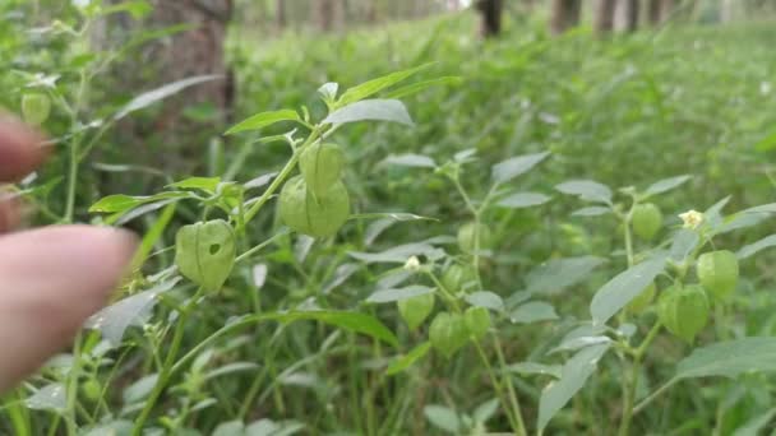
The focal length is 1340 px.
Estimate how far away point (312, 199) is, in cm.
45.7
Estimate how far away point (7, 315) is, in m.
0.277
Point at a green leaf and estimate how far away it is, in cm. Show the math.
Position in the image: (341, 323)
Edges: (259, 315), (395, 335)
Apparent size = √((395 - 259)² + (335 - 315)²) = 137 px
Actual size ≈ 5.3 cm
Distance = focal length · actual size / apparent size = 1340 · 5.3 / 137 = 51.8 cm
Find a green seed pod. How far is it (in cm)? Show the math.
Position in the image: (206, 253)
Edges: (206, 222), (206, 290)
Apparent size = 290 - 222 = 68 px
Actual size ≈ 2.3 cm
Distance = focal length · actual size / apparent size = 1340 · 2.3 / 68 = 45.3 cm
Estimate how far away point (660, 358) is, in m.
0.802
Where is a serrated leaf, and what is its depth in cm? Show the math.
Position in the image: (161, 93)
Edges: (114, 116), (220, 75)
Apparent size = √((220 - 114)² + (116 - 75)²) = 114 px
Actual size ≈ 5.3 cm
Distance = focal length · actual size / apparent size = 1340 · 5.3 / 114 = 62.3 cm
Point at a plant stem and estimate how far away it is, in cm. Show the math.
Position in the image: (281, 175)
Edges: (245, 222), (320, 126)
Apparent size = √((320 - 245)² + (222 - 126)²) = 122 px
Actual size ≈ 4.1 cm
Distance = focal length · actual size / apparent size = 1340 · 4.1 / 122 = 45.0 cm
